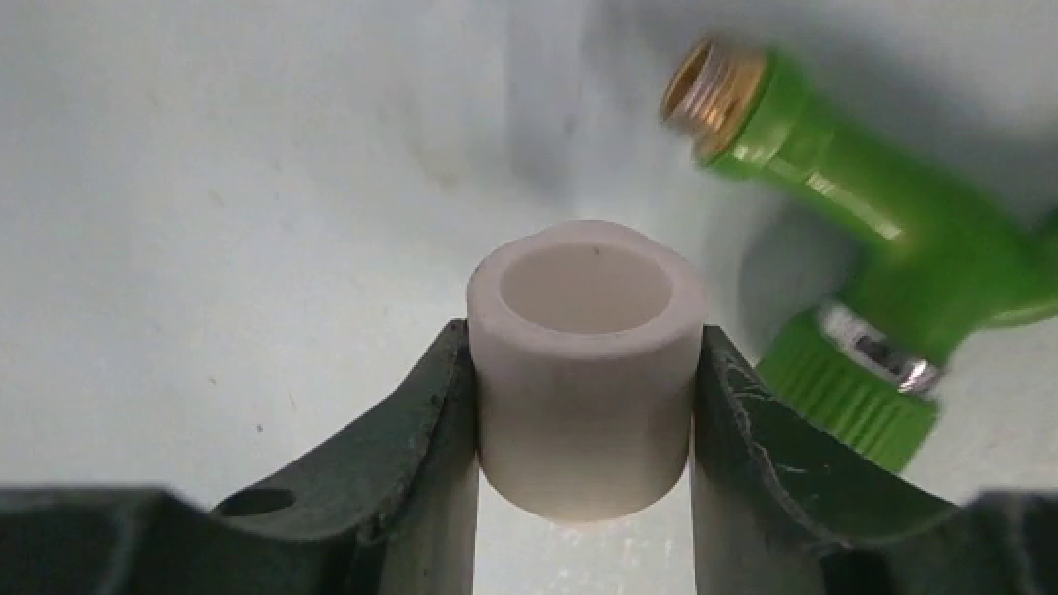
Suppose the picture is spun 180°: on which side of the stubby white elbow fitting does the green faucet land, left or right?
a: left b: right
a
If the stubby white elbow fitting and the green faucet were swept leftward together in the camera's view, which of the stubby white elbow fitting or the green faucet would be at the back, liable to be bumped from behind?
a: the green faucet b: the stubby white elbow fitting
a
